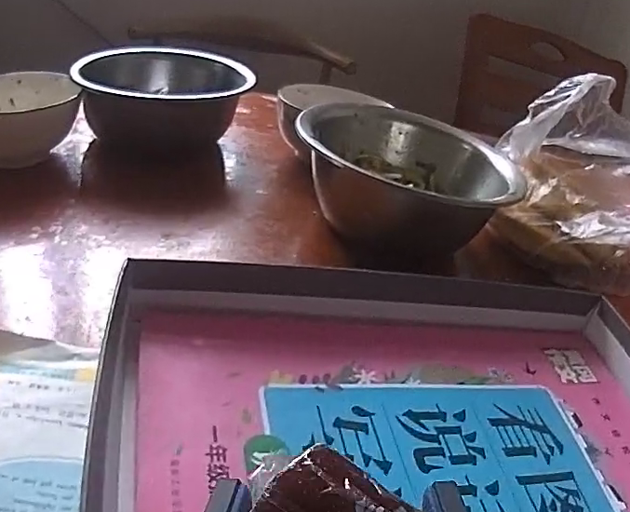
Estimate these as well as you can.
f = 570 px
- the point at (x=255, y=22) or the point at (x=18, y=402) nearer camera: the point at (x=18, y=402)
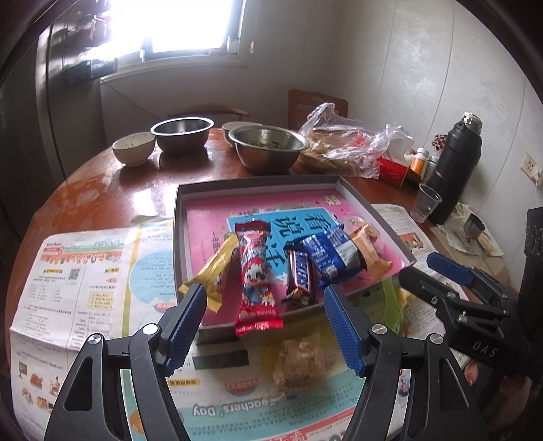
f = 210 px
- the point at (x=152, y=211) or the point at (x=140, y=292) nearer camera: the point at (x=140, y=292)
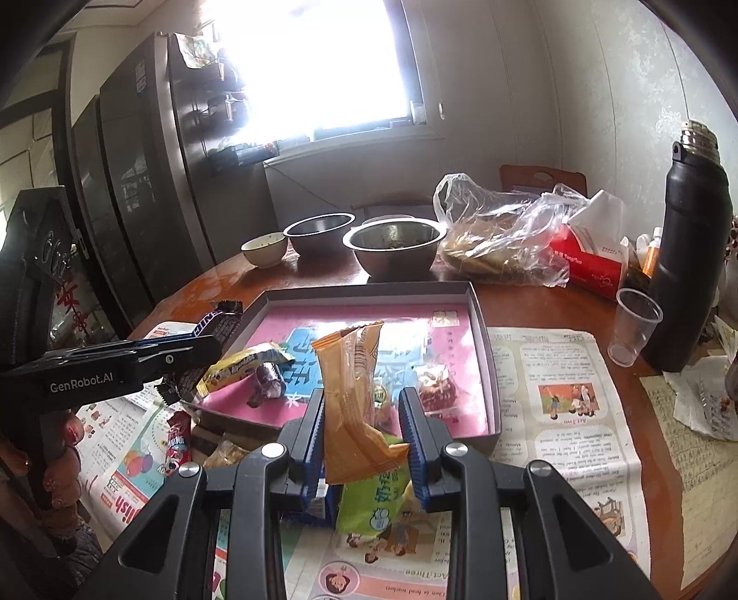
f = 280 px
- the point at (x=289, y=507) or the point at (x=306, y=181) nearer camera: the point at (x=289, y=507)
